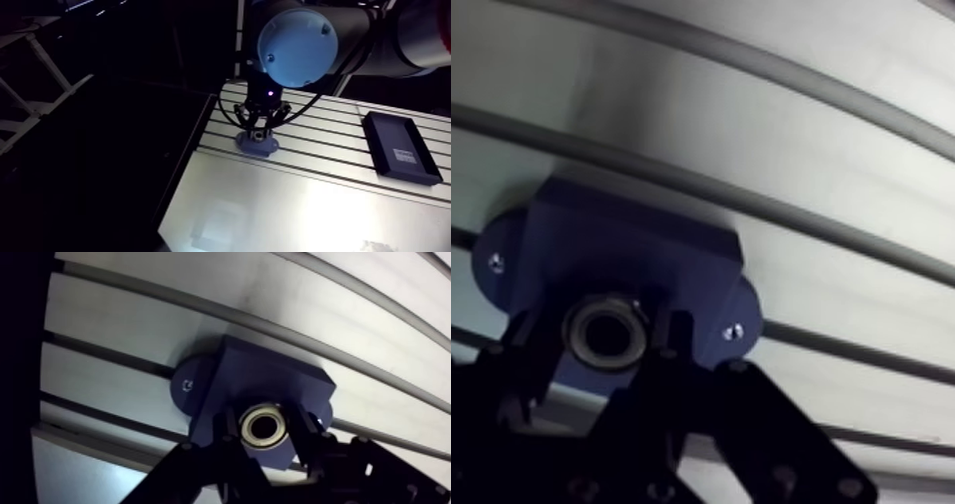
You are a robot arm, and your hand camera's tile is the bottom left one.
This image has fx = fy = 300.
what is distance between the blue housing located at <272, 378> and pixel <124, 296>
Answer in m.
0.103
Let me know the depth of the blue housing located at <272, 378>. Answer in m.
0.174
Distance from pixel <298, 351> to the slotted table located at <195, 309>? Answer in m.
0.073
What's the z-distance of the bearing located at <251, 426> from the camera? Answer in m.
0.180
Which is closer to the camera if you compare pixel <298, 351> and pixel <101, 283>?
pixel <101, 283>
